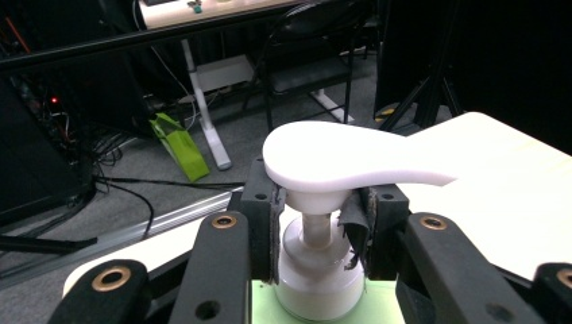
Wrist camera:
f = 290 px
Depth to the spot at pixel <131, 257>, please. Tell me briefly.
42 cm.
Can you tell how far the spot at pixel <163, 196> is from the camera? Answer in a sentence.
The camera is 139 cm from the spot at pixel <163, 196>.
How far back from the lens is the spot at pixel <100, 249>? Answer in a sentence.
Its depth is about 119 cm.
